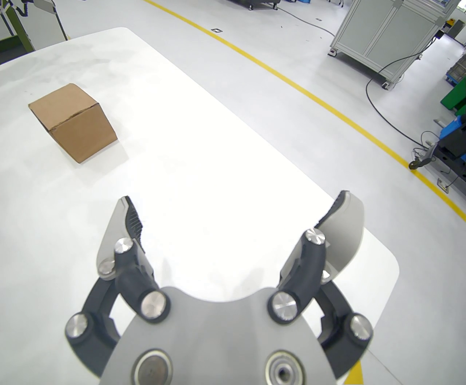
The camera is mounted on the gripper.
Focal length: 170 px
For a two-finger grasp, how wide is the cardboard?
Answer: 8.2 centimeters
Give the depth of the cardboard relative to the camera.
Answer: 24.1 centimeters
